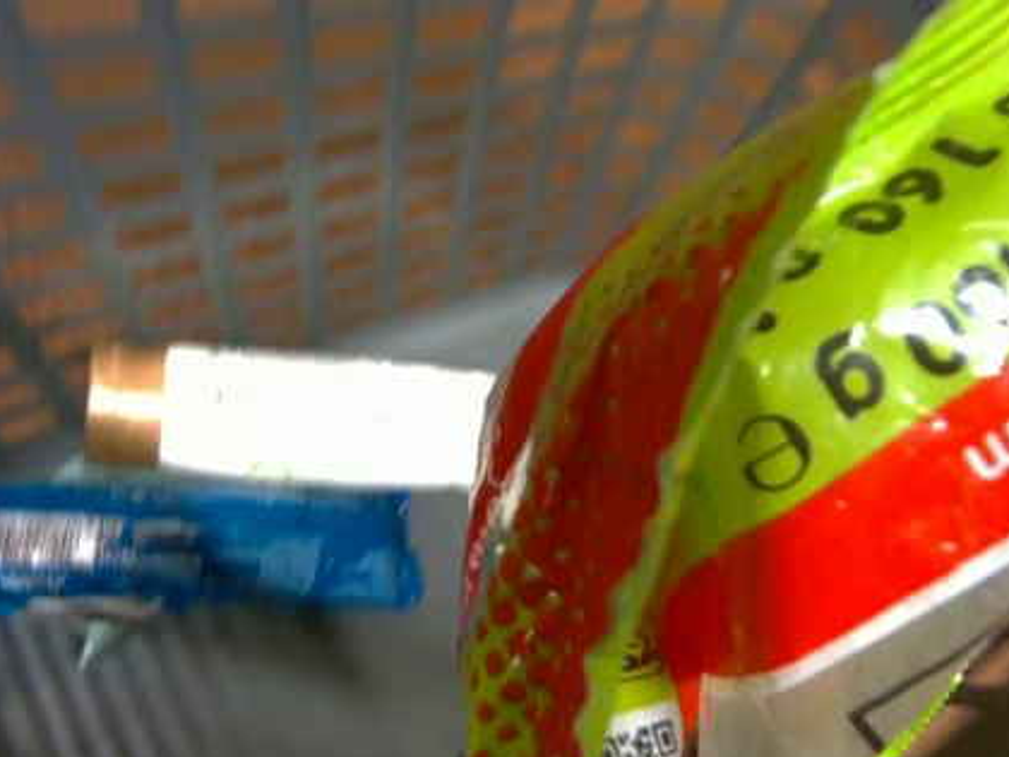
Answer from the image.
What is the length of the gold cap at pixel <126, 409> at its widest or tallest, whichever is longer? close to 4.7 cm
